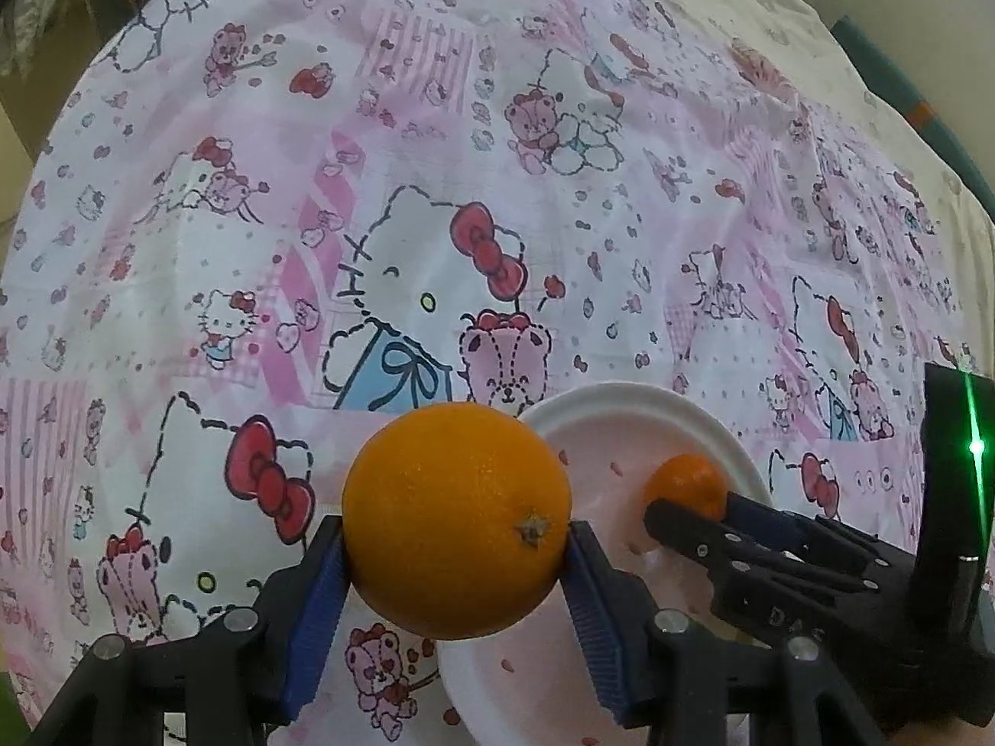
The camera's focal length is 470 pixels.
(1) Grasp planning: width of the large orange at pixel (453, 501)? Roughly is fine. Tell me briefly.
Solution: Approximately 5 cm.
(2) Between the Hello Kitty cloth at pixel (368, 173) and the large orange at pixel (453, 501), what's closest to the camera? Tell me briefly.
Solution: The large orange is closer to the camera.
